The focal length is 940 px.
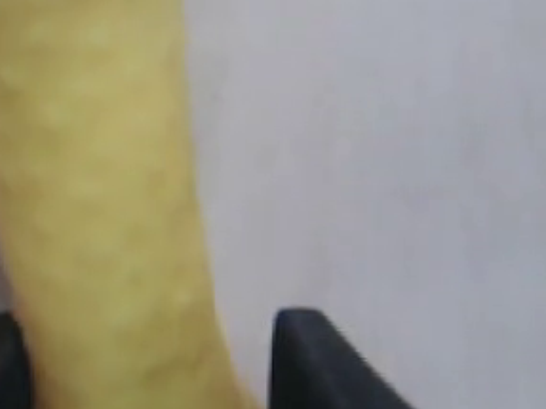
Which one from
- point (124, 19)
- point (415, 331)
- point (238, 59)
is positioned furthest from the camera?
point (415, 331)

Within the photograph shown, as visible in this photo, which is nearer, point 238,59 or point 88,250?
point 88,250

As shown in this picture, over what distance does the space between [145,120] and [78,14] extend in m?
0.014

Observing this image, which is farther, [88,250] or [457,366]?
[457,366]

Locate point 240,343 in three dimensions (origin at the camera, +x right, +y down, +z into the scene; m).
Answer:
(-0.005, 0.022, 0.149)

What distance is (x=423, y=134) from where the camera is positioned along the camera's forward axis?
15.1cm

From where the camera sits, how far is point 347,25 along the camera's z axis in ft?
0.464

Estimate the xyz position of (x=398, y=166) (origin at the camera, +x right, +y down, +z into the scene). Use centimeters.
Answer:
(1.9, -0.6, 15.1)

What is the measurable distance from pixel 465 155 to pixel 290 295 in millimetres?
36

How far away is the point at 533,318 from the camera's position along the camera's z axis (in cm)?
16.8

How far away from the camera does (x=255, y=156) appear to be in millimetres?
142

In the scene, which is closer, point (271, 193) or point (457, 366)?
point (271, 193)

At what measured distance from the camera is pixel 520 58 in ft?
0.505

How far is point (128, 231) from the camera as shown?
9.7 cm

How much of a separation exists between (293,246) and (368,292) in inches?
0.61

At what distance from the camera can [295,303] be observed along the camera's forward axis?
5.92 inches

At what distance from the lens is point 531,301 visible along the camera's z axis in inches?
6.57

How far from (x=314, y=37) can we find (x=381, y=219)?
1.25 inches

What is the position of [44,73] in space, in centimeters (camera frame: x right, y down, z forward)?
(-2.2, -1.2, 8.7)

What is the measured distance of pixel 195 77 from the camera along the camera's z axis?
0.442ft

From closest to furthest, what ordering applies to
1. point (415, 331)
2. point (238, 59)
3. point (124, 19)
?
point (124, 19)
point (238, 59)
point (415, 331)

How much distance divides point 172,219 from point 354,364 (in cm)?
2.4

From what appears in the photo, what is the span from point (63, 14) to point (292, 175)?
0.065 m
